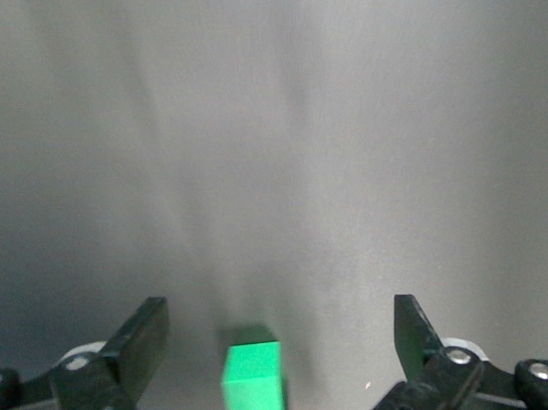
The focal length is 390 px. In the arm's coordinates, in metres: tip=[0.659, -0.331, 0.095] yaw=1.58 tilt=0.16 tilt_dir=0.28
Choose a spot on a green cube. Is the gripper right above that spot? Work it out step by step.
Green cube: pixel (251, 380)
Where the gripper would land: (285, 230)
Offset right in the image ≈ -0.025 m
Offset up in the image ≈ -0.091 m
Image right, in the arm's axes = (cos(yaw), sin(yaw)) = (cos(1.58), sin(1.58)) = (-0.009, 1.000)
Image up, in the arm's axes = (-sin(yaw), cos(yaw)) = (-1.000, -0.009)
Move = offset right × image right + offset up × image up = -0.025 × (-0.009, 1.000) + (-0.091) × (-1.000, -0.009) = (0.091, -0.024) m
Target = tip + move = (0.659, -0.331) + (0.091, -0.024) = (0.750, -0.355) m
Distance to move = √(0.091² + (-0.024)²) = 0.094 m
Lined up (within 0.02 m)? 0.094 ≥ 0.02, so no
